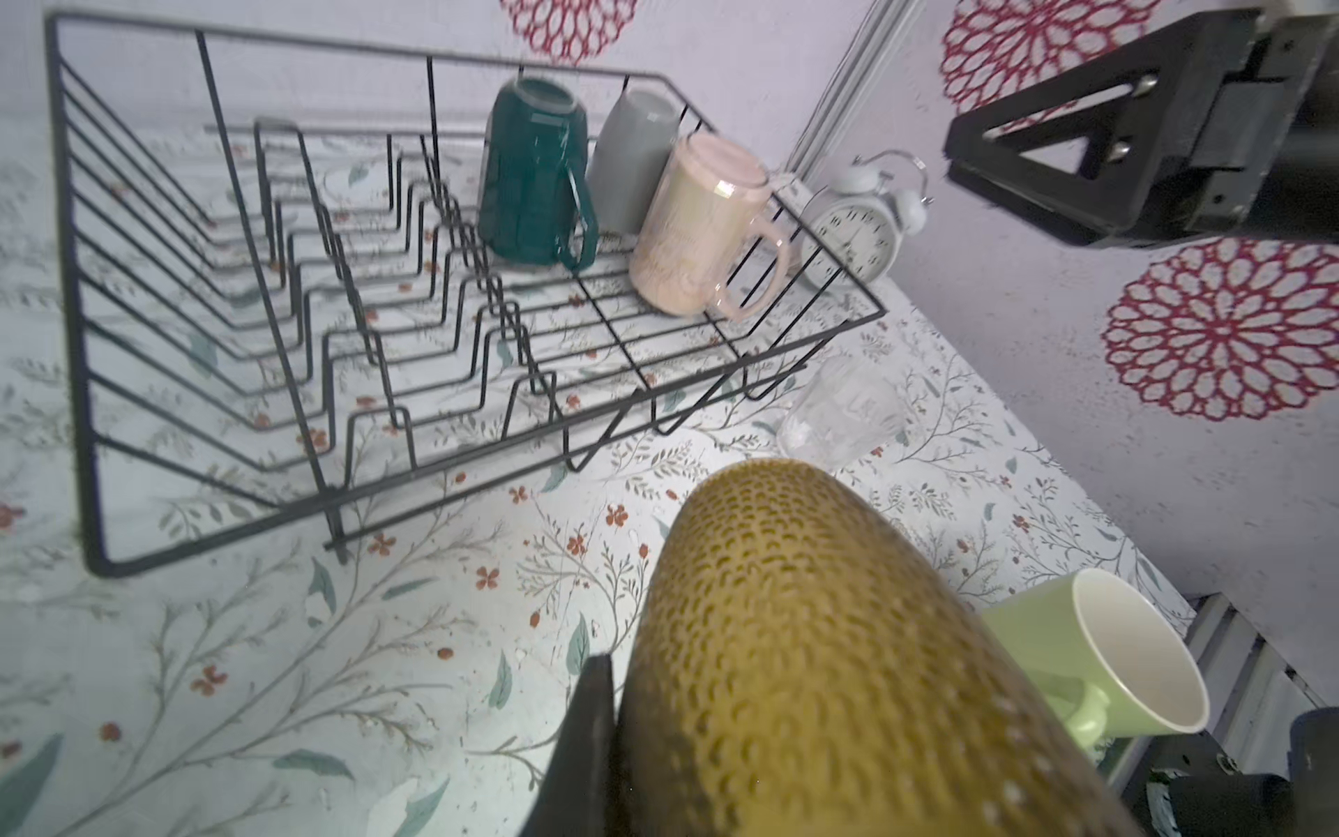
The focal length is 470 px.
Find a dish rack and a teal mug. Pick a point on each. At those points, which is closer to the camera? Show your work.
Dish rack: pixel (318, 361), depth ≈ 30.4 cm
Teal mug: pixel (537, 196), depth ≈ 35.0 cm
Comparison: 30.4 < 35.0
Closer: dish rack
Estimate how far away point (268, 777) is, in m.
0.20
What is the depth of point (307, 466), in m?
0.27
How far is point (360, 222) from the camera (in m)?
0.38
